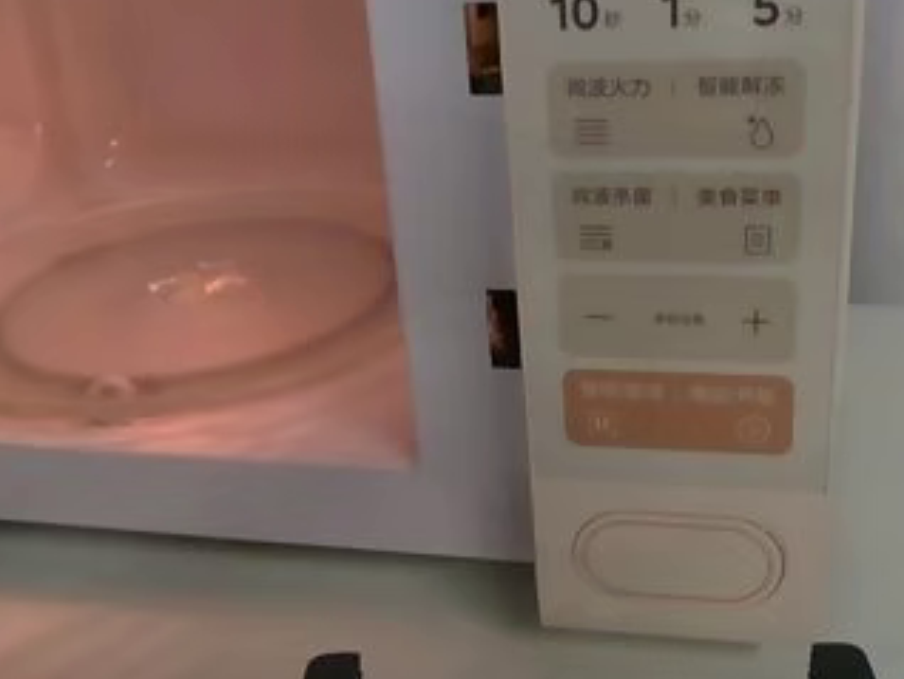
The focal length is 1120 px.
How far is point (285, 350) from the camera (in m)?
0.415
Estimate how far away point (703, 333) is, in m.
0.277
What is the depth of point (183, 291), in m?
0.472
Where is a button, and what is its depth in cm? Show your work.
Position in the image: (678, 555)
Opposite edges: (572, 551), (782, 563)
Size in the image = sqrt((782 - 572)^2 + (563 - 551)^2) = 210 px
Actual size: about 5.7 cm
Depth = focal length * actual size / size in the image = 1120 * 5.7 / 210 = 30.4 cm
